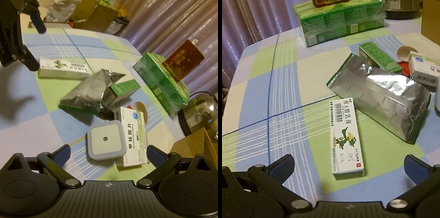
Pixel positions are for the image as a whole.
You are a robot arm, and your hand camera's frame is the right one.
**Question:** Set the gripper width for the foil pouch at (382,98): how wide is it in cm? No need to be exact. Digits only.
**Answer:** 8

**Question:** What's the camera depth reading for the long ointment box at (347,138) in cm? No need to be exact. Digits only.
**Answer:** 22

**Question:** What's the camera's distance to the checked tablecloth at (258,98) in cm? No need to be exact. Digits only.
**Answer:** 34

